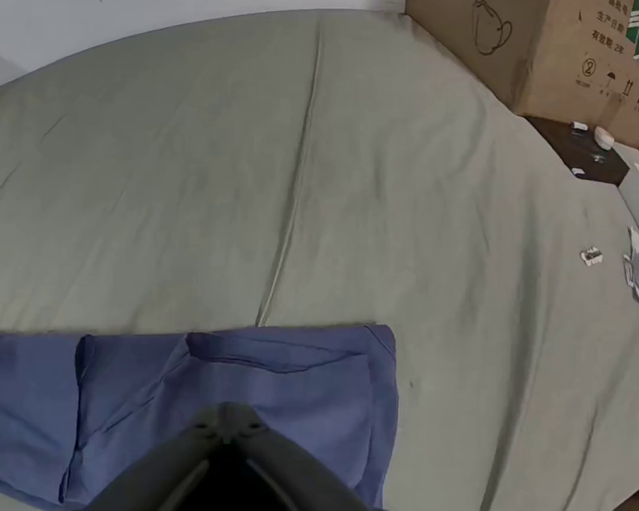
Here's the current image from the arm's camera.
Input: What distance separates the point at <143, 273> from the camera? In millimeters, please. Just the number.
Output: 297
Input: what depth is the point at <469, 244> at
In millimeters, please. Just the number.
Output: 348
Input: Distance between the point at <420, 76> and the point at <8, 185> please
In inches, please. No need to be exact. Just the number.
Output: 30
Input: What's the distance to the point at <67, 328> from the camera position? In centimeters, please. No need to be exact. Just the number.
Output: 25
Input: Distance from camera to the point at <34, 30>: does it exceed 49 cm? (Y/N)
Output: Y.
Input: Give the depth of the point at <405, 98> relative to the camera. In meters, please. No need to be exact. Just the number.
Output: 0.52
